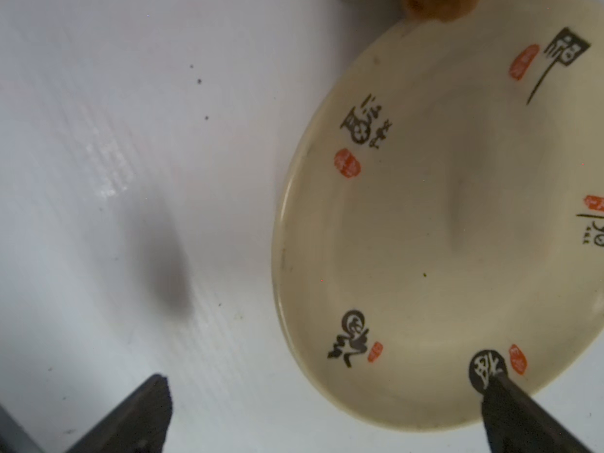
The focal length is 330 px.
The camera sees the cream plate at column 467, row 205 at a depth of 12 centimeters.
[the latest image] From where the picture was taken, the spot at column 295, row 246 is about 10 centimeters away.
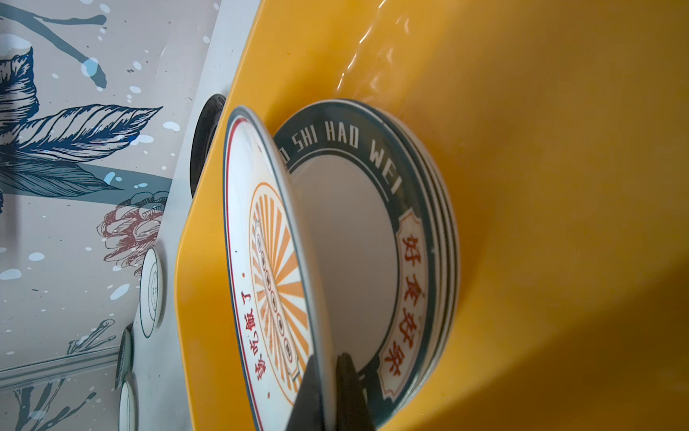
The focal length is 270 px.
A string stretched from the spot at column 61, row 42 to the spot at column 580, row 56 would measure 59 centimeters.
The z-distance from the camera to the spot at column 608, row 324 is 10 centimeters.
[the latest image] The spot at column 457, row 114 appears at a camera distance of 14 centimeters.
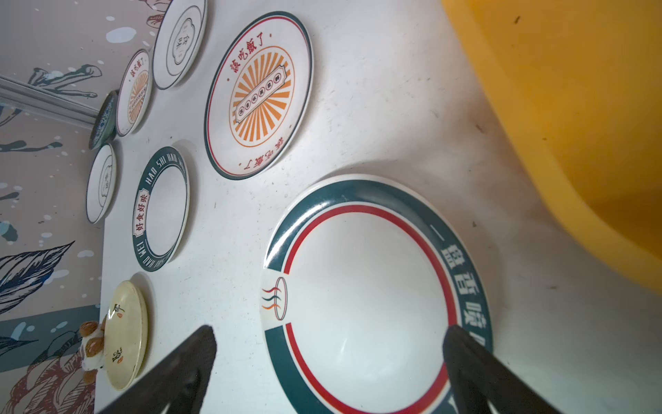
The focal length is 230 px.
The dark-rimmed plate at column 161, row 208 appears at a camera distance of 38 centimeters.
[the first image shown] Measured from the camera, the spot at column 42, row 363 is 11 centimeters away.
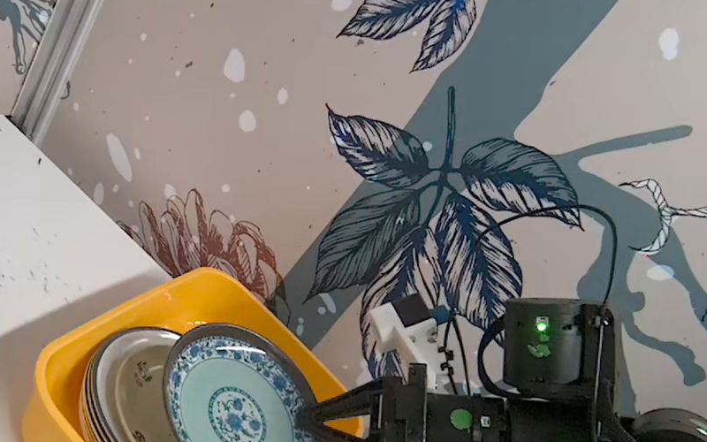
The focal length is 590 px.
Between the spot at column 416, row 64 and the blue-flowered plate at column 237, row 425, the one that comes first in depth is the blue-flowered plate at column 237, row 425.
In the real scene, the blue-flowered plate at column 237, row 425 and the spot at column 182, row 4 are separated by 50 centimeters, point to point.
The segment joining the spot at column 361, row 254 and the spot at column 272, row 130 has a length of 18 centimeters.
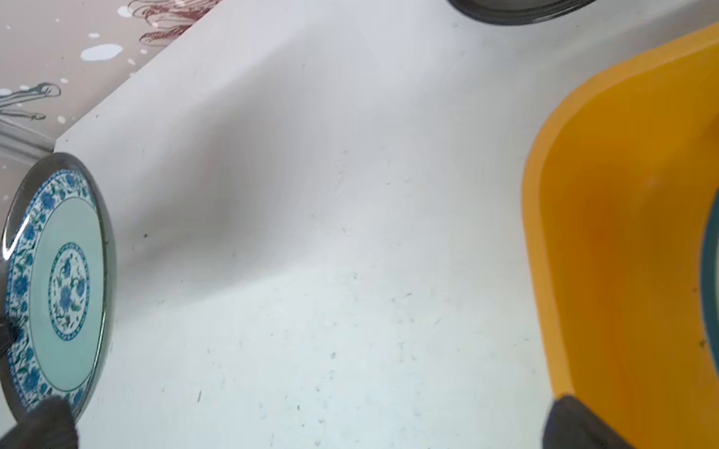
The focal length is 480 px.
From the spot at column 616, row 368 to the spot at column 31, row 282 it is 33 centimeters.
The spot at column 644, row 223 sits 24 centimeters from the camera.
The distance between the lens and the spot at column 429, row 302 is 30 centimeters.
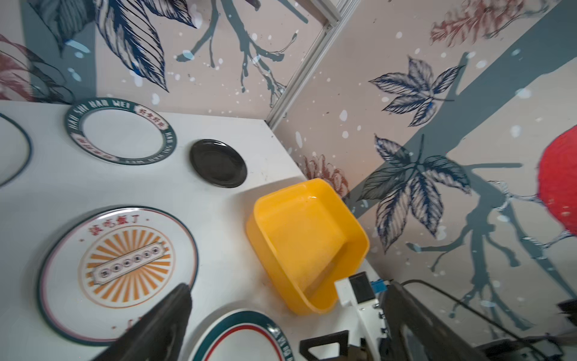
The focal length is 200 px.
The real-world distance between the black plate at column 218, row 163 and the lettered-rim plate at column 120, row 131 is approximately 21 centimeters.
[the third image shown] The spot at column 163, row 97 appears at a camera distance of 44 centimeters.
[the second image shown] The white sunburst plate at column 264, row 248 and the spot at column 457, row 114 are 13 centimeters apart.
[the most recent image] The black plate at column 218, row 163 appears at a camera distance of 53 centimeters.
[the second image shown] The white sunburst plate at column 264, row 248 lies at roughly 17 centimeters from the camera.
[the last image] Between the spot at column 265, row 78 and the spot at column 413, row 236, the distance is 68 centimeters.
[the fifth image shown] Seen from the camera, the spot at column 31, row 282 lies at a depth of 30 centimeters.
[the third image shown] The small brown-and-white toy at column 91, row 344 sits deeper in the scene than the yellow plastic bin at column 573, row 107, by 27 centimeters.
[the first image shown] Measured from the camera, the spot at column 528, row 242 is 13 centimeters away.
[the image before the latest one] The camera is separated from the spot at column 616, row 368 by 21 centimeters.
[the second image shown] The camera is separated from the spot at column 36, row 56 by 35 centimeters.
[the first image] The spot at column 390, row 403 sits 13 centimeters from the camera.
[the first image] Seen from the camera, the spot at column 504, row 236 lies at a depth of 12 centimeters.
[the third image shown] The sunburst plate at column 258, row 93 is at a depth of 28 centimeters.
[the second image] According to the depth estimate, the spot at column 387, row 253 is 12 centimeters from the camera.
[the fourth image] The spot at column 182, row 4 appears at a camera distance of 75 centimeters.
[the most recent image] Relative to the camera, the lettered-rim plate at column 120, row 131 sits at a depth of 43 centimeters.
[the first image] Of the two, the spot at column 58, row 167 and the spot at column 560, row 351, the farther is the spot at column 560, row 351.
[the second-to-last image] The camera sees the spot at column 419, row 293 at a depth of 30 centimeters.
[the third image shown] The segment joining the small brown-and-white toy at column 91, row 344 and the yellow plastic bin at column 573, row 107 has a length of 66 centimeters.
